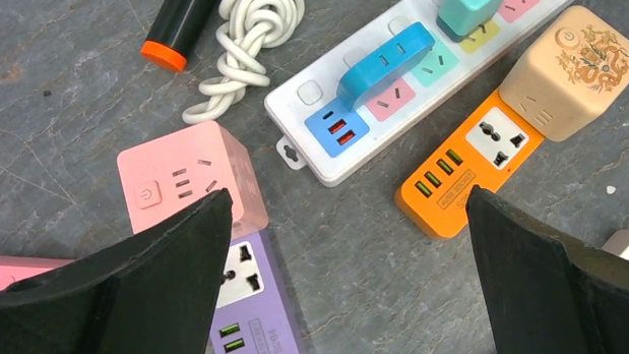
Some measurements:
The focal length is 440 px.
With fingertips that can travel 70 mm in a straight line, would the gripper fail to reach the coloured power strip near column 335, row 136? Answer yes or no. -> Yes
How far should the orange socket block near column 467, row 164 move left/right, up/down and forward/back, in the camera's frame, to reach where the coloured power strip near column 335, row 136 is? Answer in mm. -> Left: 91 mm, up: 19 mm, forward: 3 mm
